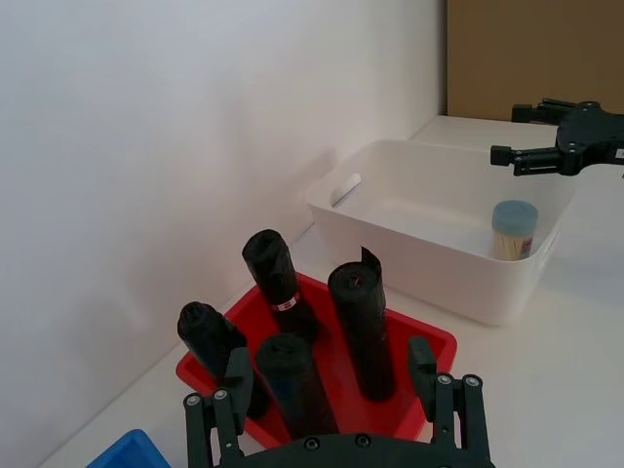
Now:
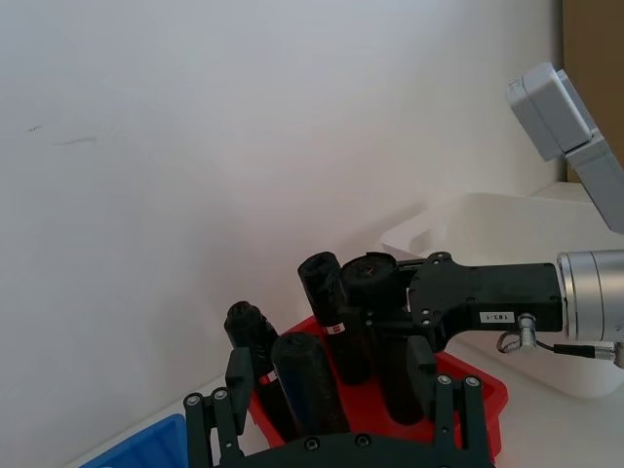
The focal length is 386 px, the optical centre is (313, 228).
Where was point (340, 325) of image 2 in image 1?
[291, 300]
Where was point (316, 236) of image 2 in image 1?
[235, 201]
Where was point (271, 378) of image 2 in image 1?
hidden
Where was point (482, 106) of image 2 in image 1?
[380, 46]
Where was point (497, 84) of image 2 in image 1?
[392, 22]
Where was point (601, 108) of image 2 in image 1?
[475, 48]
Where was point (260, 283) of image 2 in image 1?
[184, 261]
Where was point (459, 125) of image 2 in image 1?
[361, 67]
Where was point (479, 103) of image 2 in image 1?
[377, 43]
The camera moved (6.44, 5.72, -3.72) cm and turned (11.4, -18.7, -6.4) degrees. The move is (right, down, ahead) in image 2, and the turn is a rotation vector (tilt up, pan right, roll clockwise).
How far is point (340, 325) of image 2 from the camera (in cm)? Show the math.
Match in image 1: (291, 300)
Lens distortion: small
Corrected for the turn = (291, 300) rotated by (-11.4, 18.7, 6.4) degrees = (409, 392)
Disparity in x = 409 - 340 = 69 px
Pixels from centre = 409 - 313 = 96 px
Depth = (focal length * move right - pixels from centre * move ahead) / disparity = (386 * 6.44 - 96 * (-3.72)) / 69 = (2485.84 - (-357.12)) / 69 = 2842.96 / 69 = 41.2 cm
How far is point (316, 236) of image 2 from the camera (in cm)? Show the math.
Match in image 1: (235, 201)
Lens distortion: small
Corrected for the turn = (235, 201) rotated by (-11.4, 18.7, 6.4) degrees = (362, 277)
Disparity in x = 362 - 316 = 46 px
Pixels from centre = 362 - 313 = 49 px
Depth = (focal length * move right - pixels from centre * move ahead) / disparity = (386 * 6.44 - 49 * (-3.72)) / 46 = (2485.84 - (-182.28)) / 46 = 2668.12 / 46 = 58.0 cm
